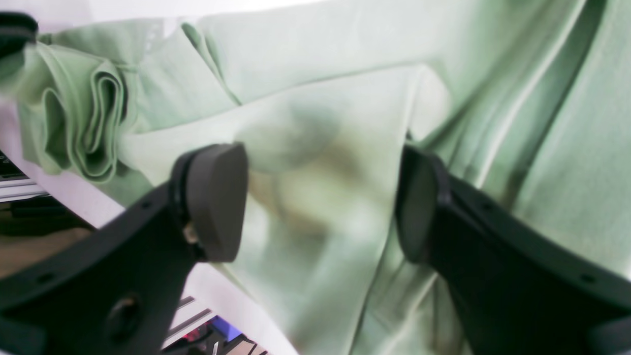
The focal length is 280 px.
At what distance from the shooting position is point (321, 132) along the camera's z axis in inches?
5.75

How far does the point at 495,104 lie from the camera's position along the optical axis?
11.3 cm

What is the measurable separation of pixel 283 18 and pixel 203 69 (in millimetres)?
66

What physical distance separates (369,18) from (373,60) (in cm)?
2.0

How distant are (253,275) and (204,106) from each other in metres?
0.118

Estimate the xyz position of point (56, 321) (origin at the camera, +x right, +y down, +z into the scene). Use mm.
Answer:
(-46, 25, 48)

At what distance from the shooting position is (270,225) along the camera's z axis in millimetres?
172

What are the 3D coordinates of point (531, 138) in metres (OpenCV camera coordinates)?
(0.087, -0.016, 0.111)

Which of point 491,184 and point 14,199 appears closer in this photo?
point 491,184

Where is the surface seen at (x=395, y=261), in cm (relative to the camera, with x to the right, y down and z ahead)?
(3.9, 4.2, 13.7)

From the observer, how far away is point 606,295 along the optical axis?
0.147ft

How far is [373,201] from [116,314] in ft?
0.355

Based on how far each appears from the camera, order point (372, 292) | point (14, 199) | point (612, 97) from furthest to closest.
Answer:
point (14, 199)
point (372, 292)
point (612, 97)

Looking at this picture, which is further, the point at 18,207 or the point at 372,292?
the point at 18,207

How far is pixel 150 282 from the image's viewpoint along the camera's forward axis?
0.232ft

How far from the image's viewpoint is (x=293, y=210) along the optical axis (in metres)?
0.162

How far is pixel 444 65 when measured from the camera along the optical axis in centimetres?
12.2

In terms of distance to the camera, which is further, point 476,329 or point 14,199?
point 14,199

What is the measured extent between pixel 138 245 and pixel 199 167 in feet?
0.084

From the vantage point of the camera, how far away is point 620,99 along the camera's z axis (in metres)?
0.096

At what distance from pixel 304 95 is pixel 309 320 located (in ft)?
0.416

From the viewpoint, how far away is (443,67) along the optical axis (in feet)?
0.402

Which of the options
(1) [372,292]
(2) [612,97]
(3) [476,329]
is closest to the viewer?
(3) [476,329]
